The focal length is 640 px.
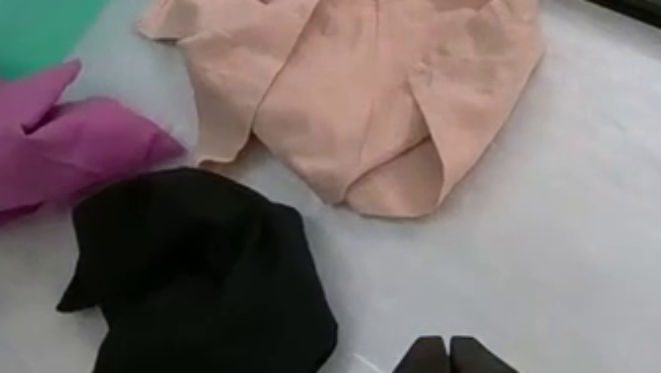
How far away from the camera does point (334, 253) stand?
0.39 m

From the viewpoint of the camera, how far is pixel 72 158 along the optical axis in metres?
0.42

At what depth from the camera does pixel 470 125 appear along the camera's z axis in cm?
36.4

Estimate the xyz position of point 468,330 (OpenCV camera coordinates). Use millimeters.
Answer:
(77, 80, 345)

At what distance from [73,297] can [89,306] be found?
1.1cm

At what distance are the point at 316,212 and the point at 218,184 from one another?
65 millimetres

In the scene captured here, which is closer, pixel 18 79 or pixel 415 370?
pixel 415 370

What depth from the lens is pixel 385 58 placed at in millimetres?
420

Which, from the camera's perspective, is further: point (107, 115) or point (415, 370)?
point (107, 115)

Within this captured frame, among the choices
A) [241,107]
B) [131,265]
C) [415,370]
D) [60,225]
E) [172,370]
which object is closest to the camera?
[415,370]

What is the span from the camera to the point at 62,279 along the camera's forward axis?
0.45 meters

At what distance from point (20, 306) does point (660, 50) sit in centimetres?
44.8

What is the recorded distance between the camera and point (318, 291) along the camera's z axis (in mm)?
356

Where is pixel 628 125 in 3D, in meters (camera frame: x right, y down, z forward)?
(0.173, -0.036, 0.363)

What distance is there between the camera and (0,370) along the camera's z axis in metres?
0.44

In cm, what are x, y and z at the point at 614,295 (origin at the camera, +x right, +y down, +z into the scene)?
(15.2, 5.8, 32.6)

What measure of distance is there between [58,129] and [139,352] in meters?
0.15

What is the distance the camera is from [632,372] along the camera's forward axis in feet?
1.01

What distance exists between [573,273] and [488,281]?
1.84 inches

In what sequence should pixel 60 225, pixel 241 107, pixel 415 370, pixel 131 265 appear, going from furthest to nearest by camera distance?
pixel 60 225 > pixel 241 107 > pixel 131 265 > pixel 415 370

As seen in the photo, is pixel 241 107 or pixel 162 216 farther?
pixel 241 107

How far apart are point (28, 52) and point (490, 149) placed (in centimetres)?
36.2

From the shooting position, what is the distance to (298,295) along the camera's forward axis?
13.58 inches
